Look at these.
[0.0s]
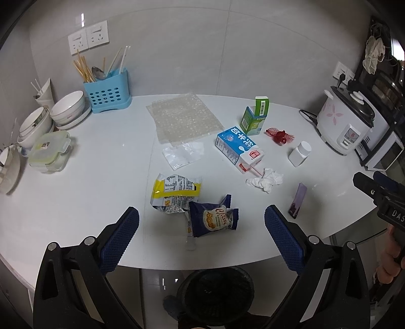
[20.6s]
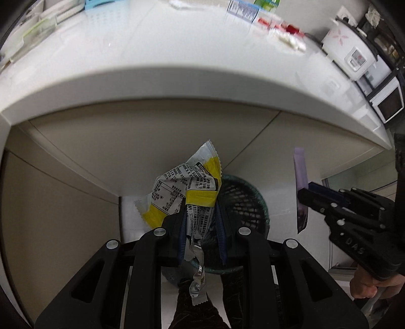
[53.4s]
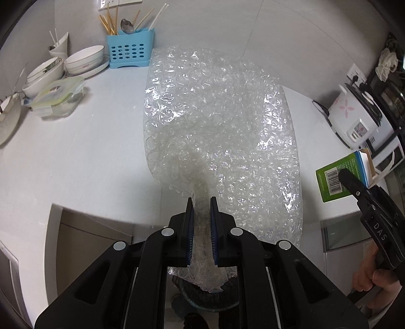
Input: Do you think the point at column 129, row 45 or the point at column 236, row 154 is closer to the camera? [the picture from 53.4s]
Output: point at column 236, row 154
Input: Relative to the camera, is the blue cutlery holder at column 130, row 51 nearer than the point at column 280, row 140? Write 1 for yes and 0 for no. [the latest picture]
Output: 0
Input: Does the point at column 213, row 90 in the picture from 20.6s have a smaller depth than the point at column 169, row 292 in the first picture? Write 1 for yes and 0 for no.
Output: 1
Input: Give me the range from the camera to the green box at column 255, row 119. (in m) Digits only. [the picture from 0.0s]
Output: 0.379
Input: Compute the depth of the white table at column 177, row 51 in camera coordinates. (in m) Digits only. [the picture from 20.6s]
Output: 0.112
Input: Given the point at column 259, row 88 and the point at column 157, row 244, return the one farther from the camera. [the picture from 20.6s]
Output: point at column 259, row 88
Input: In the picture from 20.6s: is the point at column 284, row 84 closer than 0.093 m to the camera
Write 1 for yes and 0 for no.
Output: 0
